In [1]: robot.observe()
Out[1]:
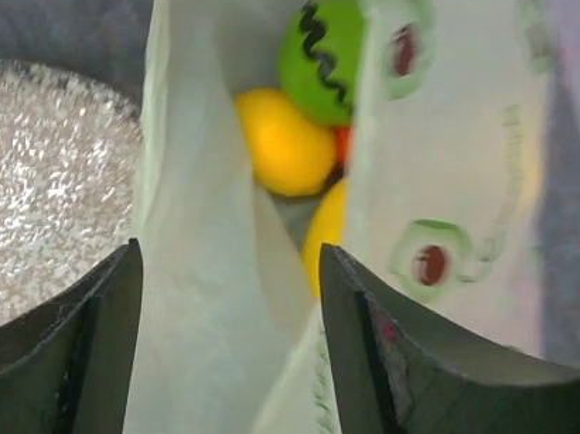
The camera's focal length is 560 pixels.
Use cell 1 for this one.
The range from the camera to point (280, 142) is 37.7 centimetres.
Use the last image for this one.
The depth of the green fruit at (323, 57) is 34.1 centimetres.
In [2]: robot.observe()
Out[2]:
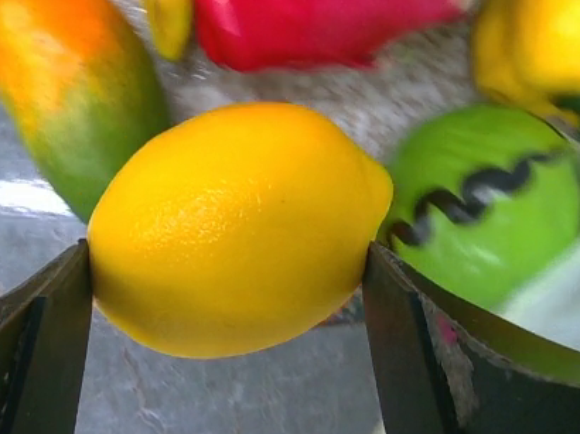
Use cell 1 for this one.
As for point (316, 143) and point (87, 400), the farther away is point (316, 143).
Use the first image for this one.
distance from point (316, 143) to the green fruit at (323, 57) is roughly 6.6 centimetres
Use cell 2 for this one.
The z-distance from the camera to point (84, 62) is 18.1 centimetres.
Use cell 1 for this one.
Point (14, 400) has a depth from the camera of 6.4 centimetres.
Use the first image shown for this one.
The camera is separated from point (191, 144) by 31.8 centimetres.
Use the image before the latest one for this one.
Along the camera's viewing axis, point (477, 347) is 8.6 centimetres out.
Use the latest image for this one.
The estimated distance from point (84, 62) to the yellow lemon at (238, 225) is 9.6 centimetres.
